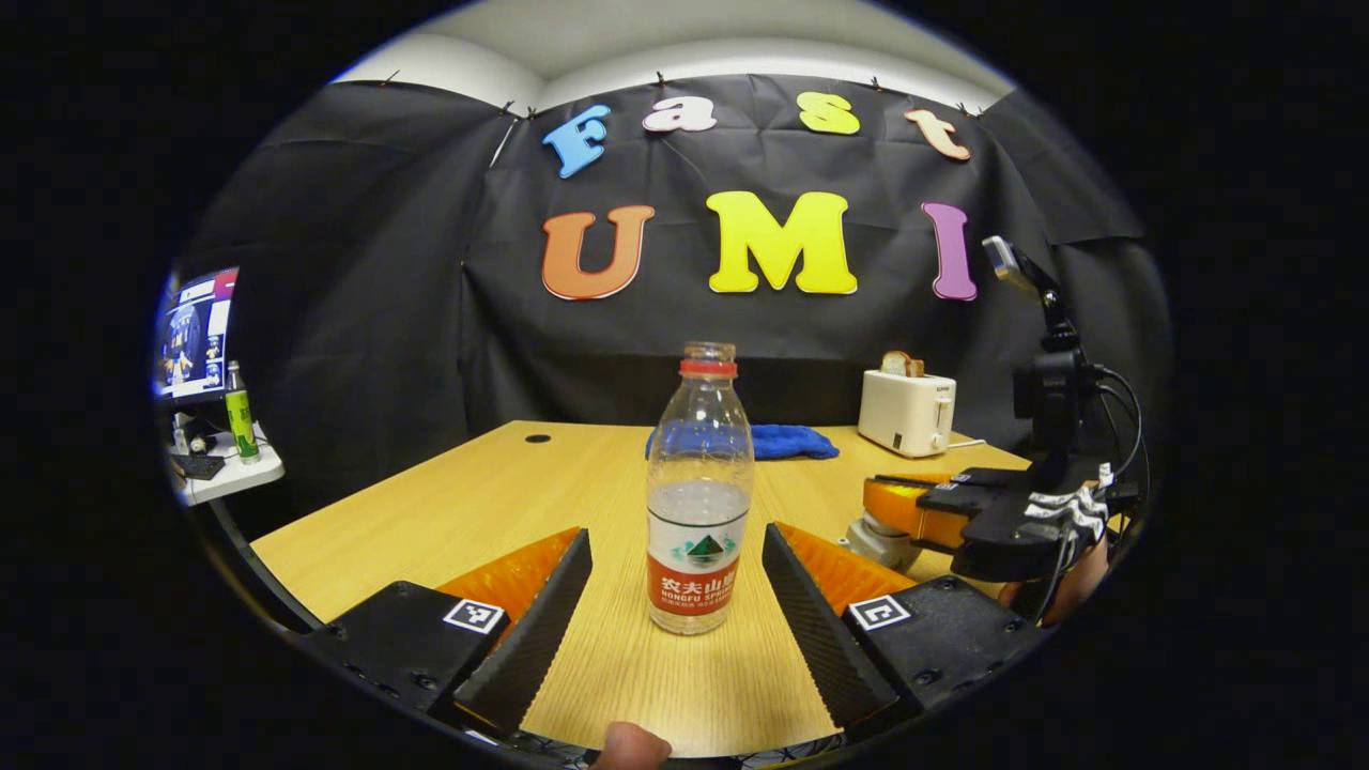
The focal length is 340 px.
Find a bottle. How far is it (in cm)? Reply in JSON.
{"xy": [701, 458], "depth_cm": 13.8}
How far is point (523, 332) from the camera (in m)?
0.683
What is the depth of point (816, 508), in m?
0.331
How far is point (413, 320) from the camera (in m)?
0.576
